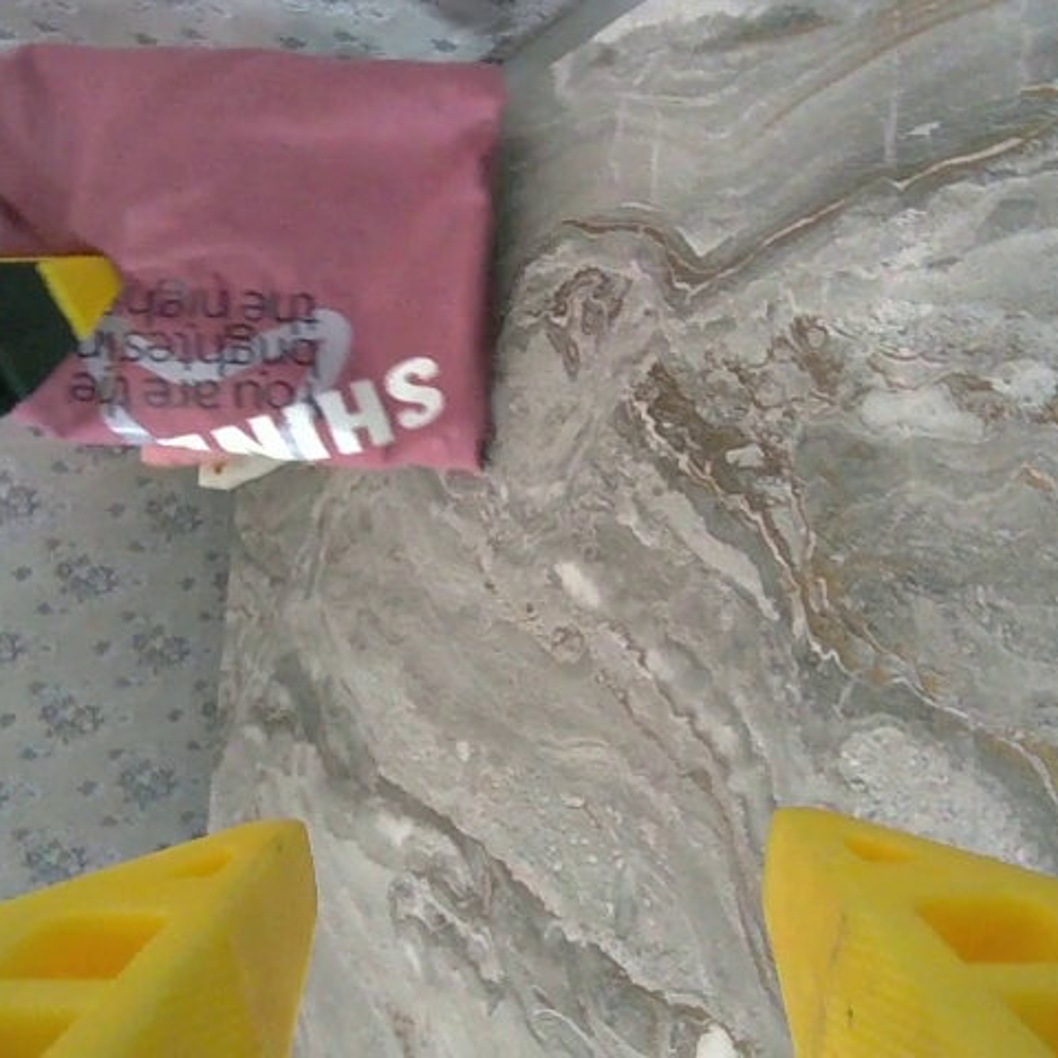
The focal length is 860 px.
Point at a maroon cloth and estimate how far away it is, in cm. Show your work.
Location: (289, 208)
Opposite edges: (214, 450), (236, 52)
Apparent span = √((236 − 214)² + (450 − 52)²) = 399 px
Real span ≈ 17.6 cm
Depth = focal length × real span ÷ apparent span = 860 × 17.6 ÷ 399 = 37.9 cm
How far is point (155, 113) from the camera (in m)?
0.370
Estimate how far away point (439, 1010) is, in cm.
41.5
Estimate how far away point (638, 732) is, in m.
0.329
